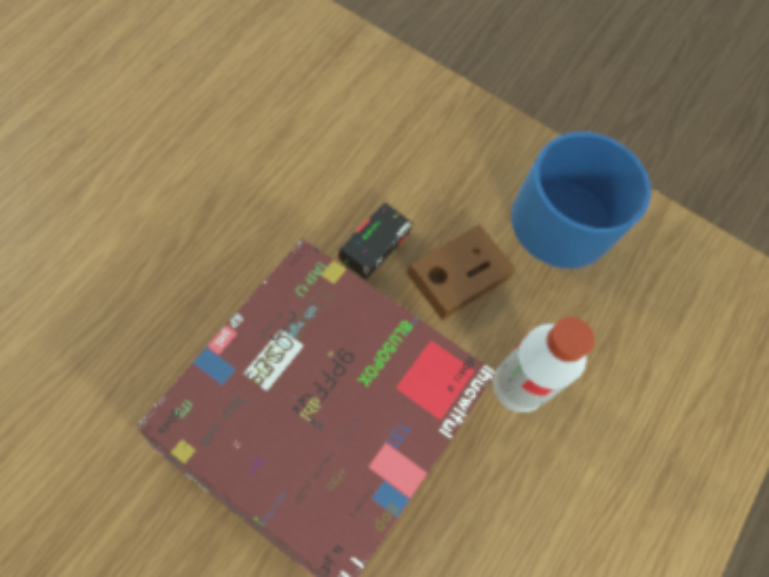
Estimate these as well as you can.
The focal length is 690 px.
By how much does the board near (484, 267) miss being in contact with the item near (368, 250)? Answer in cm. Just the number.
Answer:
2.3
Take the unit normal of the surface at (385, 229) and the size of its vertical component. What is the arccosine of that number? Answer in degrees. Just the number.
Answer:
1
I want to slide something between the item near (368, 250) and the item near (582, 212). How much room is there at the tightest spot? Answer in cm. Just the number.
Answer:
9.8
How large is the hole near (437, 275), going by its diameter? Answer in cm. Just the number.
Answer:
1.7
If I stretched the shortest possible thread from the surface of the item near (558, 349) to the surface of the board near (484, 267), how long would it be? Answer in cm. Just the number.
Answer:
6.0
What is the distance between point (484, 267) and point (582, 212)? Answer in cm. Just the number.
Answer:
12.0
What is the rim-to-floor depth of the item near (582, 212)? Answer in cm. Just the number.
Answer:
6.6
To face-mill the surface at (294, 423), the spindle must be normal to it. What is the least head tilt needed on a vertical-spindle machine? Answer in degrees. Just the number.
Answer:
0
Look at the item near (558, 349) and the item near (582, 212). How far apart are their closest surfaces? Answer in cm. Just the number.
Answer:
9.8
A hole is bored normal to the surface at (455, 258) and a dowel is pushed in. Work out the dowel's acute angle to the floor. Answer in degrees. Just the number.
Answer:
89
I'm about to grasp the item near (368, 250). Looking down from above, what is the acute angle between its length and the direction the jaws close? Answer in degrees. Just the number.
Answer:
50
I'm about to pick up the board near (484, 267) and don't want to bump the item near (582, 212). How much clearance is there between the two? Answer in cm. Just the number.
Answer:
3.1
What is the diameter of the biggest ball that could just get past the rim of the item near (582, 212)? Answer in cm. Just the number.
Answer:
9.3
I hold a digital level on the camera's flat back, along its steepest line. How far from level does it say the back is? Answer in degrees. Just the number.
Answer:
26
